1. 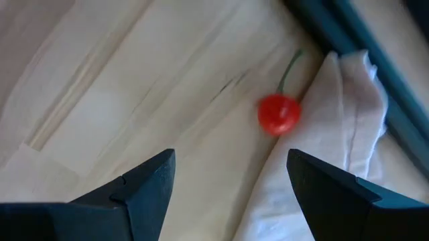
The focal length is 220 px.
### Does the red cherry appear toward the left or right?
right

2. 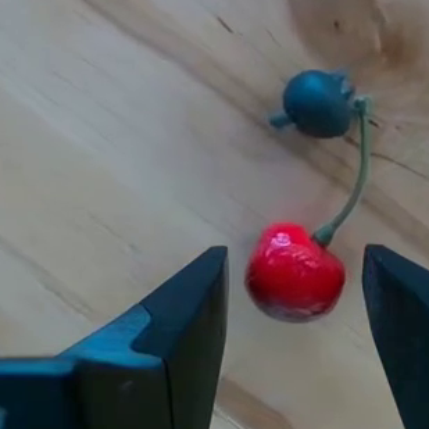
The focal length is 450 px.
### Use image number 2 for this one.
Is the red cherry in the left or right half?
right

